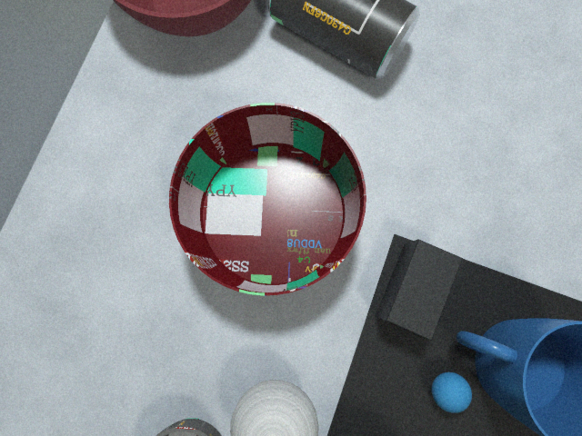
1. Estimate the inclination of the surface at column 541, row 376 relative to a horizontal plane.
About 0°
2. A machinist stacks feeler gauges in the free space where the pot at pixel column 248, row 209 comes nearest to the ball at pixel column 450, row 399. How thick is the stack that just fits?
About 0.12 m
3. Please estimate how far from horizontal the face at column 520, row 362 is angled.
About 88°
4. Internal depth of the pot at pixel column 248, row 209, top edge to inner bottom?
About 0.07 m
